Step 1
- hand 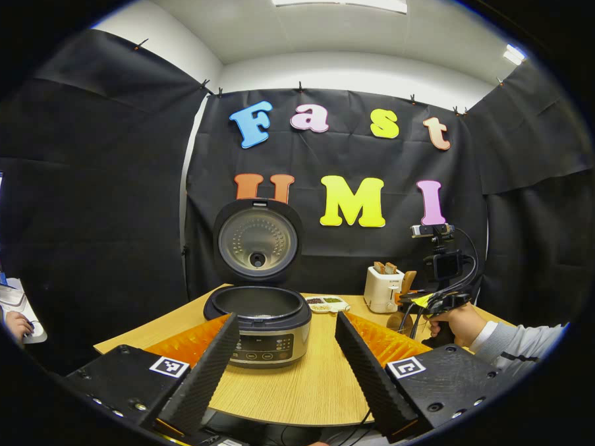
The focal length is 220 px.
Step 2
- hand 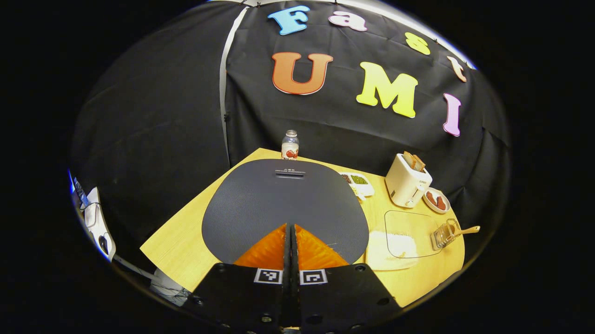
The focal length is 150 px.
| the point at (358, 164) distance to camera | 79.1 cm |
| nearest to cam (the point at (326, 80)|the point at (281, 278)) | The point at (281, 278) |
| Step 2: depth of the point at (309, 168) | 27.3 cm |
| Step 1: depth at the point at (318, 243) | 106.3 cm |
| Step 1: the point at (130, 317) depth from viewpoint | 70.4 cm |
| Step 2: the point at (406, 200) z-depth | 43.7 cm |
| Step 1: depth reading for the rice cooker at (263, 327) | 31.8 cm |
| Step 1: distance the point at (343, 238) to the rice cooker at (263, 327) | 80.7 cm |
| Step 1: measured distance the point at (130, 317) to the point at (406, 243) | 151.5 cm |
